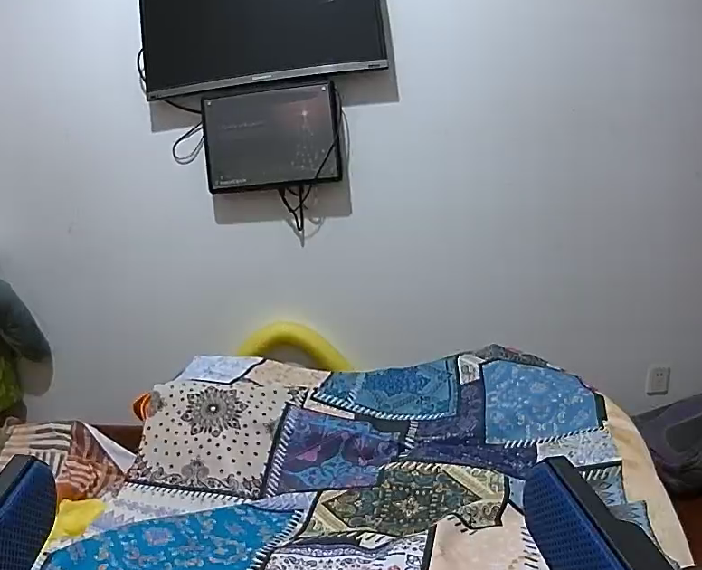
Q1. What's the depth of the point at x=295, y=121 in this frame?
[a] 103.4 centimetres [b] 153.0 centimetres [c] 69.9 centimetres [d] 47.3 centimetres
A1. [b]

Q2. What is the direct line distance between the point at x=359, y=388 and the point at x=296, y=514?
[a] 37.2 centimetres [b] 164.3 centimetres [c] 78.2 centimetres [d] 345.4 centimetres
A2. [a]

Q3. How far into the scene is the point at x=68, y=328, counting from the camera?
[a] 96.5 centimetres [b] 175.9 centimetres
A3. [b]

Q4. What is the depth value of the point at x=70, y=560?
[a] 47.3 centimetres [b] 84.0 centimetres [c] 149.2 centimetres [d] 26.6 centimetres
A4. [a]

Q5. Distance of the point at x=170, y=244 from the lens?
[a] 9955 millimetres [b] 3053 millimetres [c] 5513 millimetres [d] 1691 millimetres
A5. [d]

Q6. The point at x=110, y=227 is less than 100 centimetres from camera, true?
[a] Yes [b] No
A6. [b]

